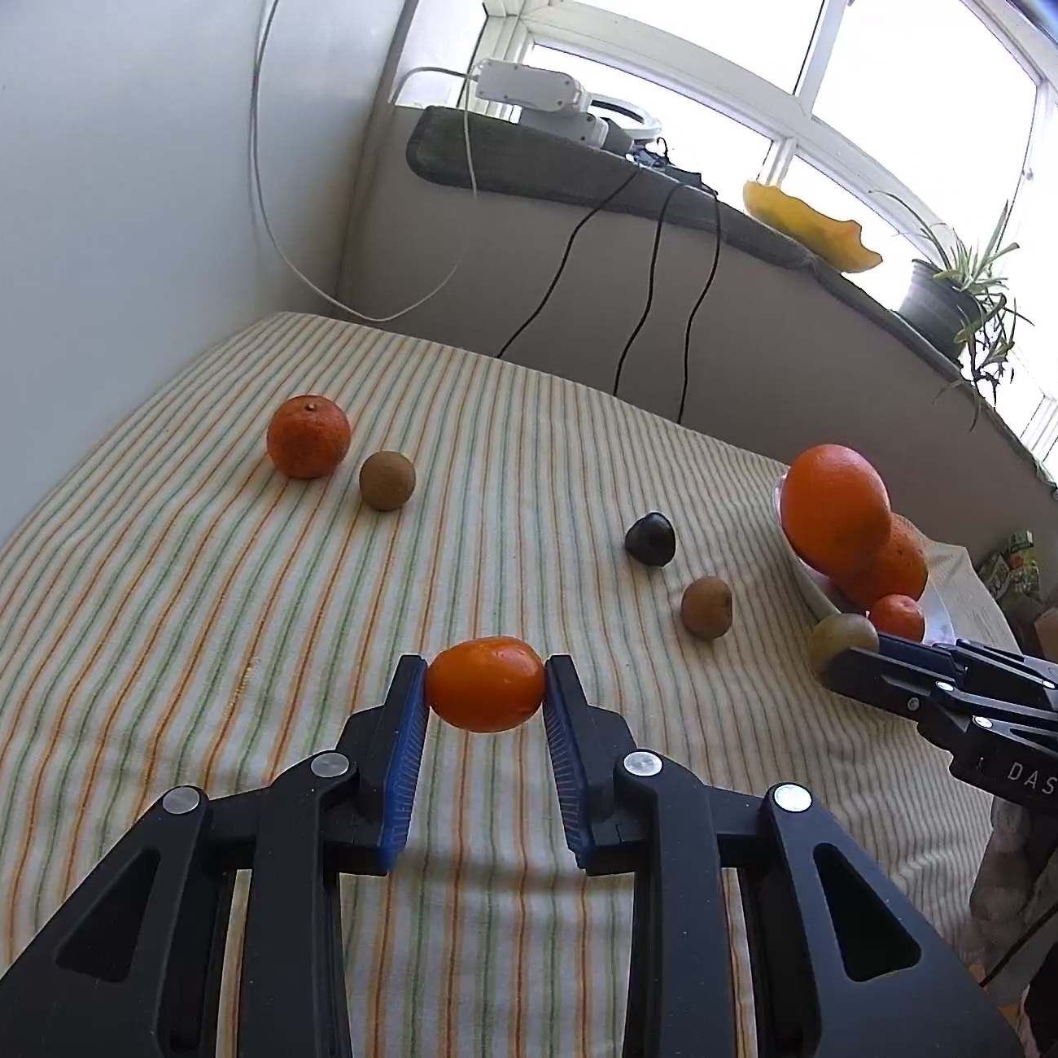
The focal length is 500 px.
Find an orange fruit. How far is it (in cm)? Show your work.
Location: (487, 684)
Edges: (480, 638), (491, 733)
Apparent span = √((491 − 480)² + (733 − 638)²) = 96 px
Physical span ≈ 2.2 cm
Depth = focal length × physical span ÷ apparent span = 500 × 2.2 ÷ 96 = 11.5 cm
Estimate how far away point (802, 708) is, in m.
0.191
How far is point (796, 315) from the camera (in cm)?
42.9
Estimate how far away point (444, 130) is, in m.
0.354
